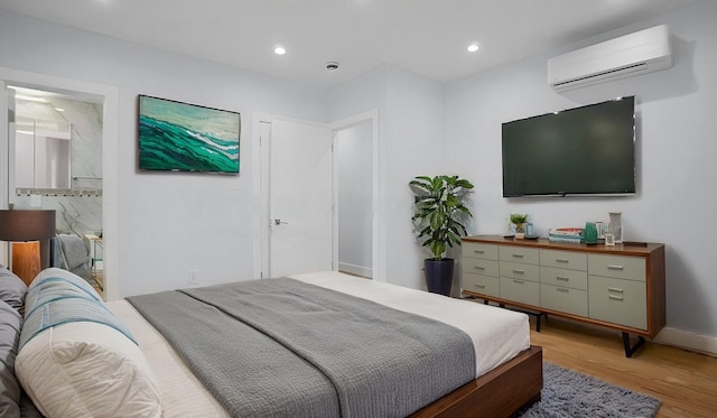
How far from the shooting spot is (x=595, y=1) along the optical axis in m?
2.68

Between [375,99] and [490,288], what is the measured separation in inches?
89.8

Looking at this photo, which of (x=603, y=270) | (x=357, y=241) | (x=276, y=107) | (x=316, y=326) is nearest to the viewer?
(x=316, y=326)

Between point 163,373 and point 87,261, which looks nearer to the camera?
point 163,373

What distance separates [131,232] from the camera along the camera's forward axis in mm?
3256

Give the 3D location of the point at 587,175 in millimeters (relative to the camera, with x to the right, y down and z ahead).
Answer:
(2001, -294, 3184)

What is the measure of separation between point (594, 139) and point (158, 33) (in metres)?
3.86

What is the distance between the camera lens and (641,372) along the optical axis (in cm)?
234

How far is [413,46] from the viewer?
3453 millimetres

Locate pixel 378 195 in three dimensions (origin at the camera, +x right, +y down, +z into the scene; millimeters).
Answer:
(210, -144, 3900)

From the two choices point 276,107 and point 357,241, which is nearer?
point 276,107

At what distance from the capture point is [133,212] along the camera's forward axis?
3.28 m

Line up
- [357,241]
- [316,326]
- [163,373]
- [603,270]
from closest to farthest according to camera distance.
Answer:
[163,373]
[316,326]
[603,270]
[357,241]

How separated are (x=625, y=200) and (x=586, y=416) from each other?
196 centimetres

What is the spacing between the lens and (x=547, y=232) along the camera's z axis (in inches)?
140

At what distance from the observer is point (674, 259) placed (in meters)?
2.79

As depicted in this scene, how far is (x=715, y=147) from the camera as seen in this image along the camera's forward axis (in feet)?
8.60

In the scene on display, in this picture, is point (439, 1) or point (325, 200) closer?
point (439, 1)

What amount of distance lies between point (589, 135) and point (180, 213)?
381 centimetres

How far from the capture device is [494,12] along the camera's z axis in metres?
2.86

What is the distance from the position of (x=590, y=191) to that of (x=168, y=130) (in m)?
3.87

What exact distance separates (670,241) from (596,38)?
5.95 ft

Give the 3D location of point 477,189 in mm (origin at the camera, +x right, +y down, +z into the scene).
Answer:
(1354, -216, 4137)
